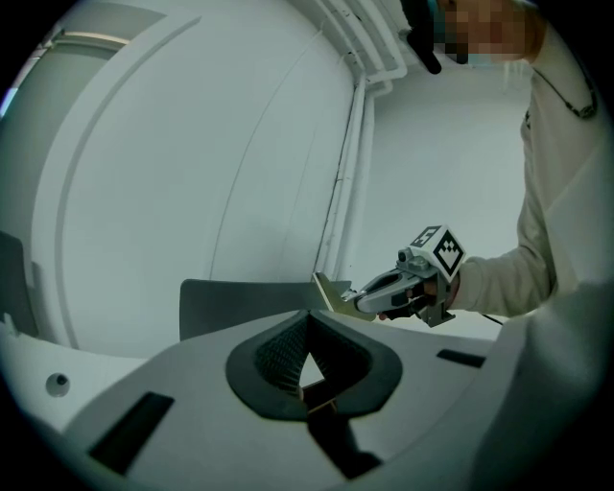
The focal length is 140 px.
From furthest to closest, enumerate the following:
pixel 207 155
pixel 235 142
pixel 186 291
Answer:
pixel 235 142, pixel 207 155, pixel 186 291

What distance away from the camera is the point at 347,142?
78.1 cm

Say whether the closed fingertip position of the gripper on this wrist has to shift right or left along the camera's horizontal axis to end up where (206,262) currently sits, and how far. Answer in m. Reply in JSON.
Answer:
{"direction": "left", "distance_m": 0.313}

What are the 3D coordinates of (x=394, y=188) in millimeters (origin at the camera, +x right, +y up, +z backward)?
(639, 404, -922)

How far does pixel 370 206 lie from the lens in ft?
3.27

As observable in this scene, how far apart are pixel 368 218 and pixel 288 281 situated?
2.384ft

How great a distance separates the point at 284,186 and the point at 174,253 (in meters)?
0.45

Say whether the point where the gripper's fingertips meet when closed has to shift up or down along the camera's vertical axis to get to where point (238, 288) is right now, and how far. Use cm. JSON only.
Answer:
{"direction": "down", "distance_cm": 6.5}

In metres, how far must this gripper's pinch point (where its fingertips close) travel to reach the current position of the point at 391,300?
0.14

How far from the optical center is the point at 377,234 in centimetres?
93.9

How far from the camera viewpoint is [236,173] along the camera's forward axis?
16.15 inches

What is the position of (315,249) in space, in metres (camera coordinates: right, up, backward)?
(0.044, -0.031, -0.752)

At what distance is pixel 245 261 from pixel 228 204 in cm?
20.0

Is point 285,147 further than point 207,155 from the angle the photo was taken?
Yes

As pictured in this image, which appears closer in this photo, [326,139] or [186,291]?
[186,291]

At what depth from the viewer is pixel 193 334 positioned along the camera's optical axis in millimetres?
278

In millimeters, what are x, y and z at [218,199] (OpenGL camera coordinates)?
(-265, 132, -387)

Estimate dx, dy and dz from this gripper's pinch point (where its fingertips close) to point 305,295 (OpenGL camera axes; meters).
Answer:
(-0.013, -0.152, -0.443)

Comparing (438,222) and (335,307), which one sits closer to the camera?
(335,307)

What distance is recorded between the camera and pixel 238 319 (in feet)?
1.20

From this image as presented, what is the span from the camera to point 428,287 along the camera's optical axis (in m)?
0.17

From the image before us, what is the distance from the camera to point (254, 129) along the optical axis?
41.7 centimetres

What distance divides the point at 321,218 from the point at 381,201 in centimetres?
53.2

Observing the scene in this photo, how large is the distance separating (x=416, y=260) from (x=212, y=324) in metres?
0.48

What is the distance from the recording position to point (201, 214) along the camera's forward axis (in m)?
0.36

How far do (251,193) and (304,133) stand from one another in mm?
397

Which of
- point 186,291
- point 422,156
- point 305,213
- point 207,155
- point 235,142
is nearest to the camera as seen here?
point 186,291
